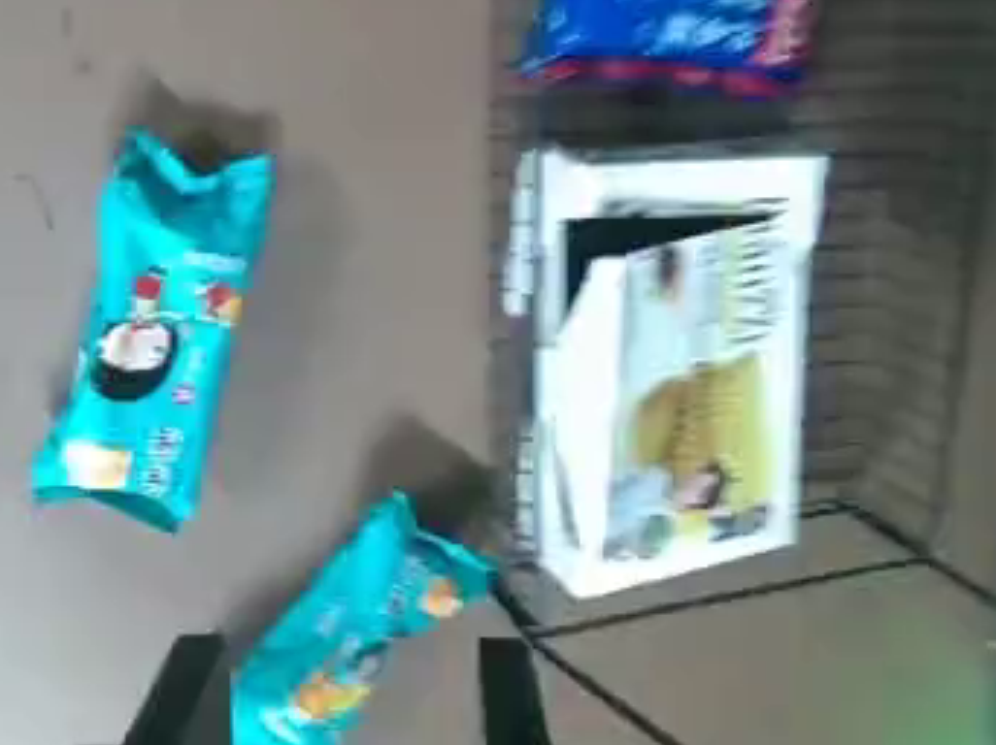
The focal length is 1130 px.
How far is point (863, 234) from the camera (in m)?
0.471
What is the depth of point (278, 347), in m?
0.412
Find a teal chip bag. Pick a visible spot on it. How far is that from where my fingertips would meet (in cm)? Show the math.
Where the fingertips would meet: at (358, 687), depth ~ 15.6 cm
Teal chip bag: at (179, 231), depth ~ 35.7 cm
Forward = object depth - fingertip depth = 35.7 - 15.6 = 20.1 cm
Right of the fingertips ~ -6.8 cm
Down from the fingertips ~ -7.4 cm
Straight-line distance = sqrt(forward**2 + right**2 + down**2) = sqrt(20.1**2 + (-6.8)**2 + (-7.4)**2) = 22.5 cm
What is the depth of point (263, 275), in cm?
40.4
